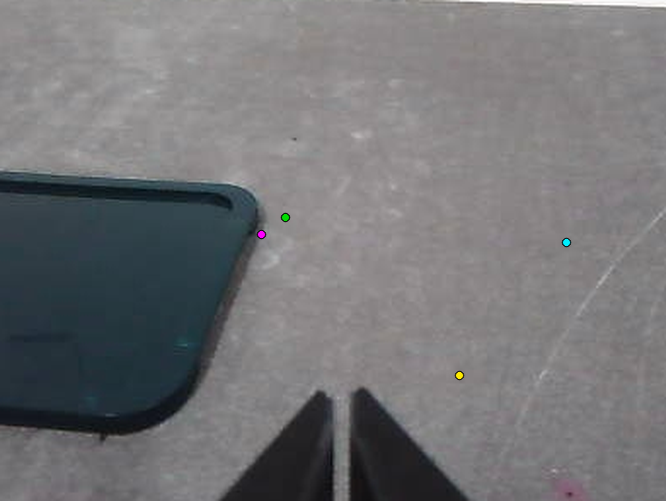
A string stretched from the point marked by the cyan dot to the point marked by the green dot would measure 138 mm.
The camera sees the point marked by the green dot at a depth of 388 mm.
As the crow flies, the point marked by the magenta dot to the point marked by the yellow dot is 128 mm.
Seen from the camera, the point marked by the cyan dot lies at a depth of 369 mm.
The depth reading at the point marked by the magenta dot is 375 mm.
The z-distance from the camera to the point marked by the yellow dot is 295 mm.
